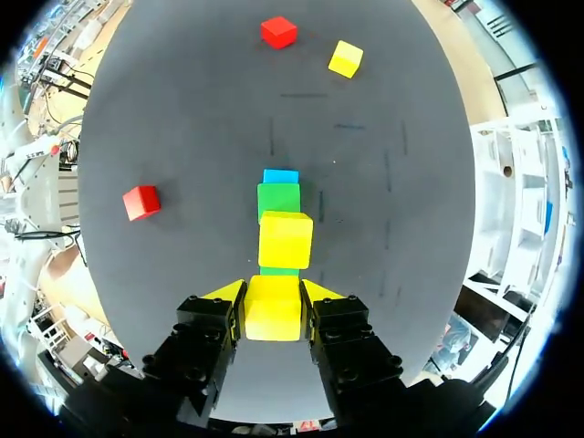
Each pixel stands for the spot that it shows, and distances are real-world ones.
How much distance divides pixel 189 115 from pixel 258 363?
0.344m

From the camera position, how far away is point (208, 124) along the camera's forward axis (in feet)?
0.594

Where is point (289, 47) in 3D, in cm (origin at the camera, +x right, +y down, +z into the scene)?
(1.2, -19.9, 16.9)

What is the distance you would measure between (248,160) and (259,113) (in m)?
0.052

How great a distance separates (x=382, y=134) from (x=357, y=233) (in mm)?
117

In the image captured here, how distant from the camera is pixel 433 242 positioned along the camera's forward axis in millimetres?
202

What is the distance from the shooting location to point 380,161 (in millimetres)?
188

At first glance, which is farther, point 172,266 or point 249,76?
point 172,266

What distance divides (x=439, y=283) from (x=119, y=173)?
0.490 metres

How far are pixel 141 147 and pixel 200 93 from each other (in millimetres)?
96

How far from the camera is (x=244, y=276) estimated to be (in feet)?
0.663

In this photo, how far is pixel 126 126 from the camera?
17.6cm

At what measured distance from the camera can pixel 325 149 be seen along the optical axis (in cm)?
18.7

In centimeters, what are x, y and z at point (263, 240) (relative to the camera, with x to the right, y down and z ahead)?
(-0.9, 1.5, 10.6)

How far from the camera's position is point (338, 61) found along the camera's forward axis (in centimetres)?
15.7

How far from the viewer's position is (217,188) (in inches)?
7.47

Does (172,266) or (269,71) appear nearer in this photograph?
(269,71)

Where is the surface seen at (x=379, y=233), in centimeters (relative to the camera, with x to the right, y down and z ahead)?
(11.2, 2.3, 19.9)

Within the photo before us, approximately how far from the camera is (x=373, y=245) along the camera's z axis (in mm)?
200

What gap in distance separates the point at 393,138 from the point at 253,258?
211 mm
